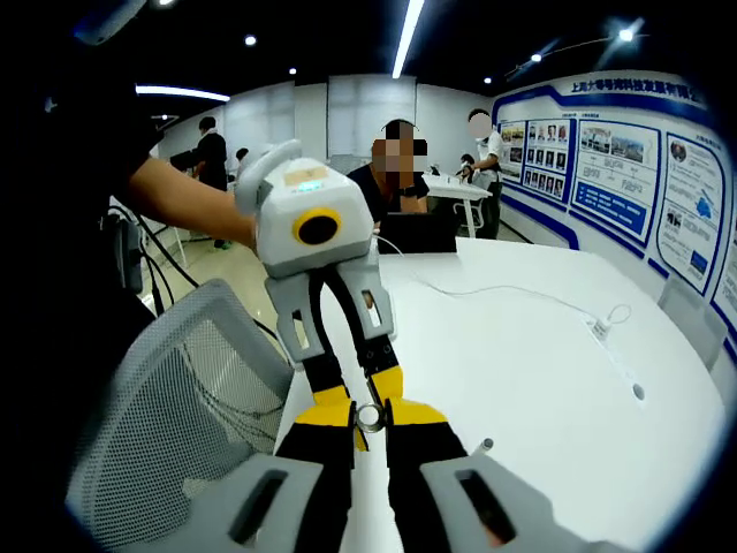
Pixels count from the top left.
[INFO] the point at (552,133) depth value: 197.6 cm
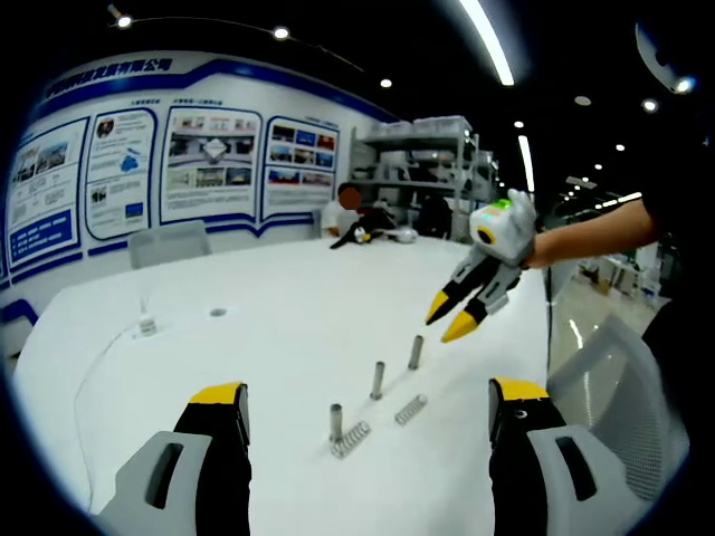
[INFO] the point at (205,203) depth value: 167.2 cm
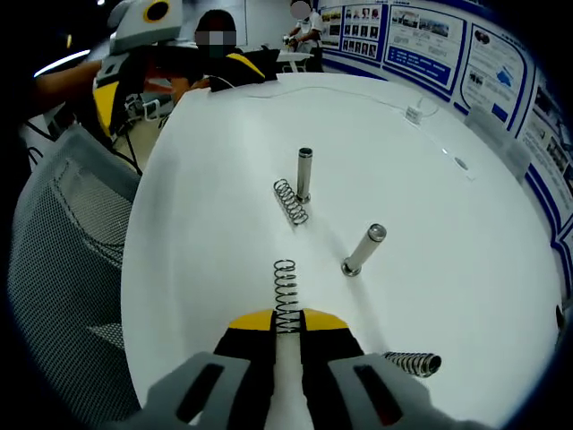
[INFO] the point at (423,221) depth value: 17.9 cm
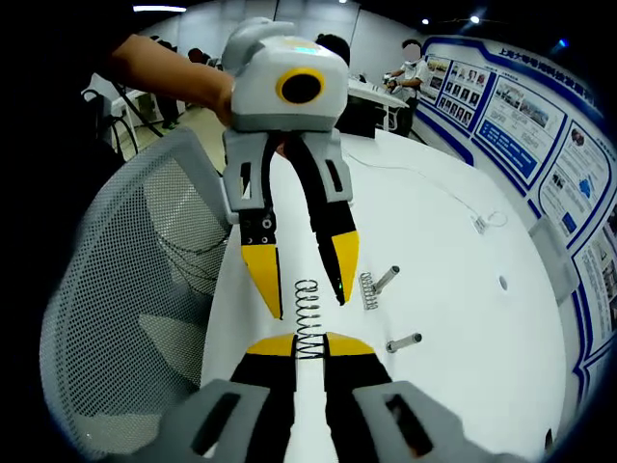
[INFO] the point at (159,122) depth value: 225.2 cm
